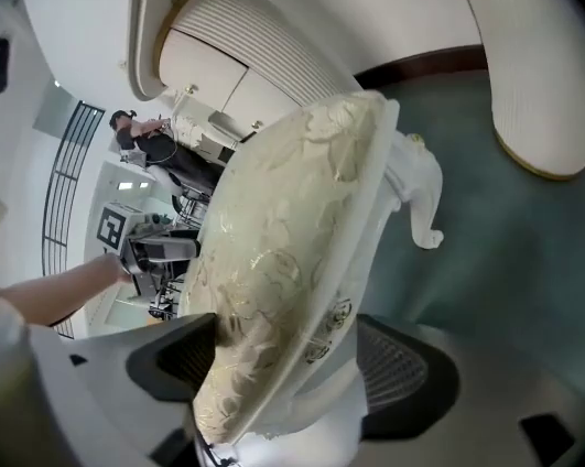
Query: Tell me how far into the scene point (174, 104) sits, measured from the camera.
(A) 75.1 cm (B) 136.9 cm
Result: (B) 136.9 cm
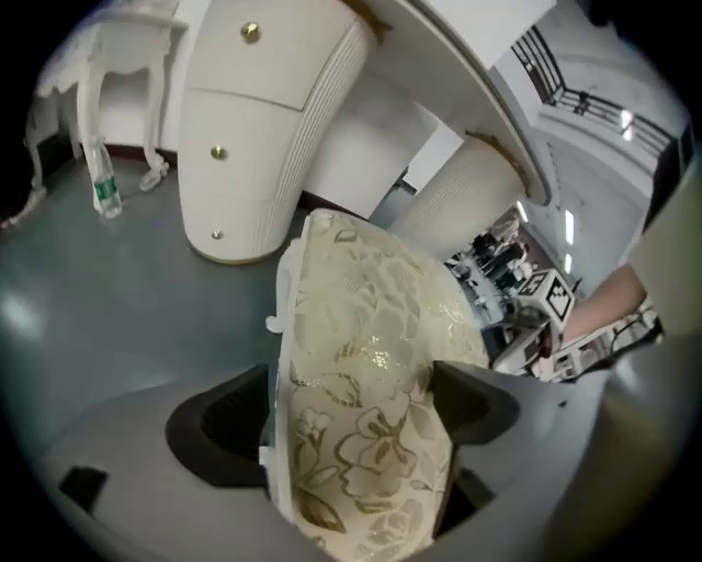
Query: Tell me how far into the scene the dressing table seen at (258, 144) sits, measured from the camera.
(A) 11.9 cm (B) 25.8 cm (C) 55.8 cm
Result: (B) 25.8 cm
